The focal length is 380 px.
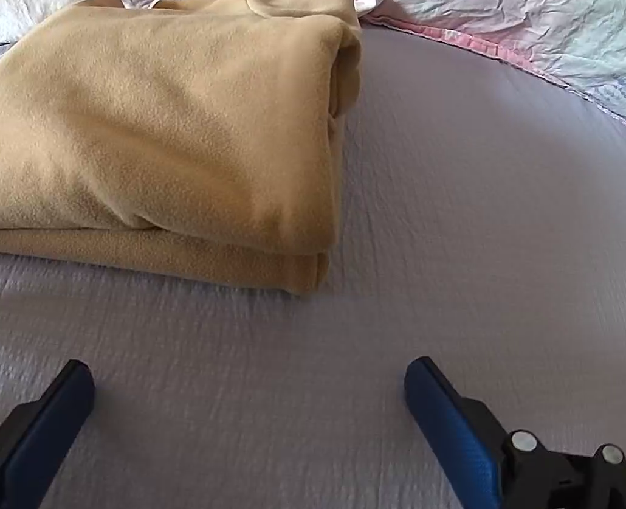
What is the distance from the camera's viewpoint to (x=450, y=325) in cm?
13.2

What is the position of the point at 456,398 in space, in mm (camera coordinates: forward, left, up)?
(90, -40, -37)

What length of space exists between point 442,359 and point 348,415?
0.131ft

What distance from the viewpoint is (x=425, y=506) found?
92 mm

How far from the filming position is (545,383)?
12.1 cm

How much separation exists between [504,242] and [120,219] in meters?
0.162

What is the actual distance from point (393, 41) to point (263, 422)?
0.320 meters

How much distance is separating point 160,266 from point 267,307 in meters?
0.039

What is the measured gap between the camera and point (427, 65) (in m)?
0.272

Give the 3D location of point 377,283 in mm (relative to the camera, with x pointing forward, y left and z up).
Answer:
(138, -24, -11)

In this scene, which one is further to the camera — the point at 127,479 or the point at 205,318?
the point at 205,318

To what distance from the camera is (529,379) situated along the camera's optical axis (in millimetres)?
122

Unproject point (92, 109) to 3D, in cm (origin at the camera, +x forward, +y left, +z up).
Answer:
(11.4, 8.0, 5.6)

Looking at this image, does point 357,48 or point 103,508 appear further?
point 357,48

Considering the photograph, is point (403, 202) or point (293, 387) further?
point (403, 202)

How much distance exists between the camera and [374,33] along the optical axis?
0.299 metres

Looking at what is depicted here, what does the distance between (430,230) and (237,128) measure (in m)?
0.093

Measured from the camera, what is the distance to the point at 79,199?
102mm

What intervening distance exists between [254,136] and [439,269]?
0.088 meters

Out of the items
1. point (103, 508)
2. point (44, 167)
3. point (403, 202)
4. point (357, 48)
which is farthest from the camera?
point (403, 202)

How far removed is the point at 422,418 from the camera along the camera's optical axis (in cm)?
10.1

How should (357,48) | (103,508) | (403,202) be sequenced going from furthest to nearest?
(403,202) → (357,48) → (103,508)

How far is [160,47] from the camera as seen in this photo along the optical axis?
132 millimetres
